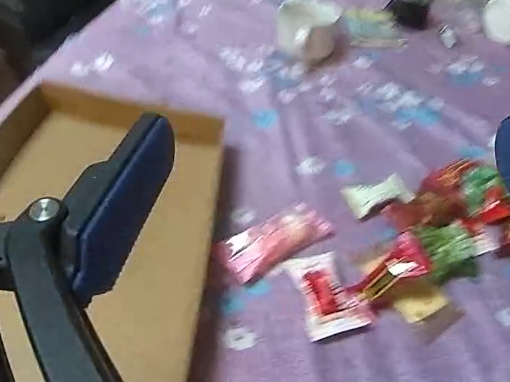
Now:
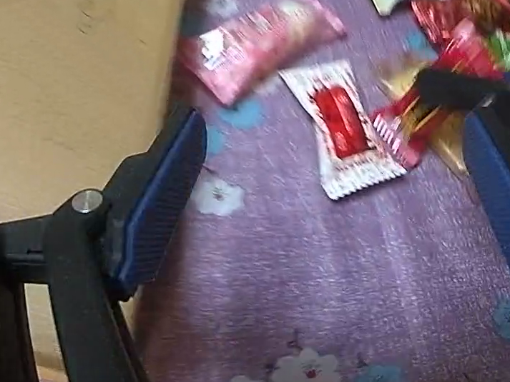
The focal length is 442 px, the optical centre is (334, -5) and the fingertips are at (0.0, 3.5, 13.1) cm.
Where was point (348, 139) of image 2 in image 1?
[328, 304]
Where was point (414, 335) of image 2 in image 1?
out of view
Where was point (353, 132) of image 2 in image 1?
[332, 299]
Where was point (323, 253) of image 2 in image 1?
[308, 373]
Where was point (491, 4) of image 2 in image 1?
[445, 203]
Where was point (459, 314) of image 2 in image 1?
out of view
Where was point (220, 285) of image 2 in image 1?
out of view
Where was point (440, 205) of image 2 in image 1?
[396, 344]
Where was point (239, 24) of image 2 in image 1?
[255, 229]
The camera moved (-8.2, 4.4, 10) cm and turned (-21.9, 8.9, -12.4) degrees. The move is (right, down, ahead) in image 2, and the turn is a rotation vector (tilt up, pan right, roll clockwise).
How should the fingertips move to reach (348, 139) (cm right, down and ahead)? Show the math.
Match in image 1: (328, 304)
Lens distortion: too large to triangulate
Estimated depth ~ 19.7 cm
Right of the camera ~ 0.7 cm
Down from the camera ~ 6.7 cm
From the fingertips = (right, down, depth) - fingertips = (0.7, 6.7, 19.7) - (0.0, 3.5, 13.1) = (0.7, 3.2, 6.6) cm
Would the fingertips close on that exact spot? no
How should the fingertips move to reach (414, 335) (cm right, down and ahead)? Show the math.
Match in image 1: out of view, so can't triangulate
Estimated depth ~ 13.8 cm
Right of the camera ~ 3.3 cm
Down from the camera ~ 13.9 cm
From the fingertips = (right, down, depth) - fingertips = (3.3, 13.9, 13.8) - (0.0, 3.5, 13.1) = (3.3, 10.4, 0.7) cm
Would the fingertips close on that exact spot? no
